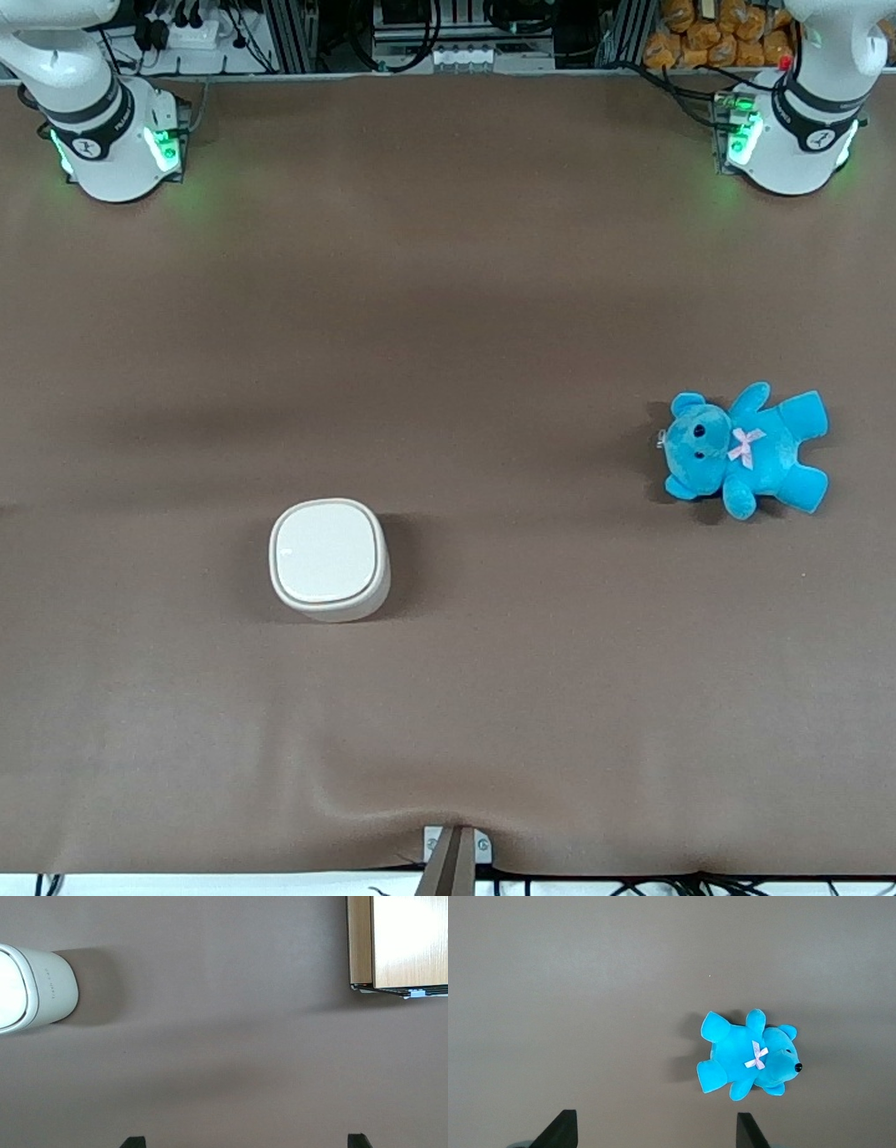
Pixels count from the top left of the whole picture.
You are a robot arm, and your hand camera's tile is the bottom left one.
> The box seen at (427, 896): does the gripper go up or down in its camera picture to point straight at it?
up
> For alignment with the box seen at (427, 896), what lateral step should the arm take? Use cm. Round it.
right: 21 centimetres
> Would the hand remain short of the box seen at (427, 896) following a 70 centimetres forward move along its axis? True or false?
false
